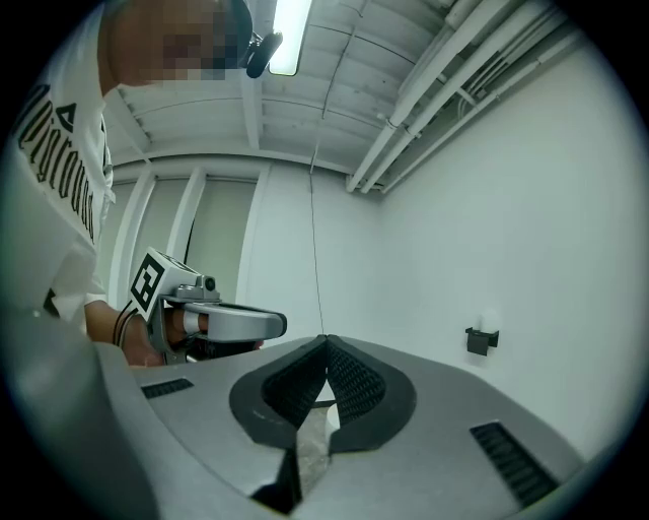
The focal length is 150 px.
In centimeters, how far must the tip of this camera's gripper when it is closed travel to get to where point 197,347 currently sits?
18.1

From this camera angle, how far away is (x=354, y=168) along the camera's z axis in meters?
1.723

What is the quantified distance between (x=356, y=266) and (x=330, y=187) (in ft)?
3.518

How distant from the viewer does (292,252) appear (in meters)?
1.612

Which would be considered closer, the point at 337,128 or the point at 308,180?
the point at 337,128

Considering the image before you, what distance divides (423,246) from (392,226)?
1.833 feet

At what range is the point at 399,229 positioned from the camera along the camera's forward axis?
5.358ft

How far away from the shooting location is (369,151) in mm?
1253

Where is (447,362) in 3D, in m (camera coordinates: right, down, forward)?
(0.909, 0.757, 0.825)

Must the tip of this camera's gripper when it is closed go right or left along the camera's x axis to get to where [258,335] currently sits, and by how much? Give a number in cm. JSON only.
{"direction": "left", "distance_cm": 6.2}

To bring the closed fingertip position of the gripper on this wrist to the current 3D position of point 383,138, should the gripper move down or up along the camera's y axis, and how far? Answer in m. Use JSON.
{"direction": "up", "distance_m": 1.107}

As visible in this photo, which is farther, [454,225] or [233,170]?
[233,170]

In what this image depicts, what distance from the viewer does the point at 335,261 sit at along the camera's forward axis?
1.705 metres

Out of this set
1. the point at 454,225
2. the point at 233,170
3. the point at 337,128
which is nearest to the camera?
the point at 454,225

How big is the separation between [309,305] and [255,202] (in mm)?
1292

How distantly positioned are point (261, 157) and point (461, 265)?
241.6 cm

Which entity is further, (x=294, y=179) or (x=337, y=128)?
(x=294, y=179)

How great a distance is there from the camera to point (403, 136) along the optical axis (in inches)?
40.20

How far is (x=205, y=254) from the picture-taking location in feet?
5.151

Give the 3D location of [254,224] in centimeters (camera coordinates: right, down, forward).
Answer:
(-77.2, -38.2, 155.2)

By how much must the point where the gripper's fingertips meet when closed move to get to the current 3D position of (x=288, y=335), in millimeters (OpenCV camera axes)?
(-364, 712, 1329)

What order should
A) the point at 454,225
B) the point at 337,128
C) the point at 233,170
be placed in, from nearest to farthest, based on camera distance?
the point at 454,225 < the point at 337,128 < the point at 233,170

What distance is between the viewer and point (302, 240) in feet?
5.454

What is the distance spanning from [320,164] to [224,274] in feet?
5.706

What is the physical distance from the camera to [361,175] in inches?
61.88

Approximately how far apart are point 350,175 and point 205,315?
2098 millimetres

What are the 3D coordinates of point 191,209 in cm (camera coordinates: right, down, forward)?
(-169.3, -63.7, 151.6)
